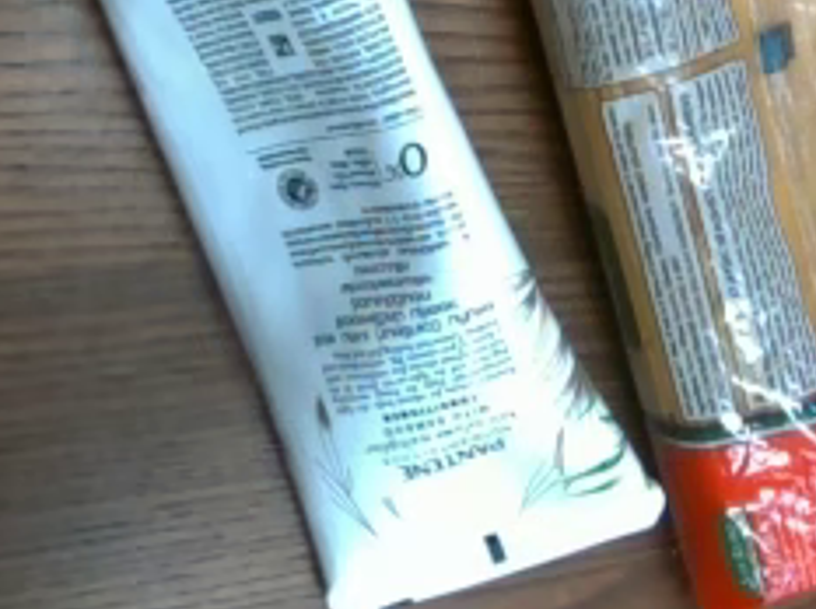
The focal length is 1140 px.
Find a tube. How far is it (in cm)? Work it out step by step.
Pixel: (309, 152)
Edge pixels: (155, 136), (420, 34)
Apparent size = sqrt((420 - 155)^2 + (136 - 34)^2) = 284 px
Physical size: about 5.3 cm
Distance = focal length * physical size / apparent size = 1140 * 5.3 / 284 = 21.3 cm
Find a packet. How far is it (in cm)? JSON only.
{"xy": [747, 47], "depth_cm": 22.9}
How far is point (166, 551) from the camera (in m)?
0.246
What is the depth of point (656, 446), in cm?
26.1
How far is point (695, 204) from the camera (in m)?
0.230
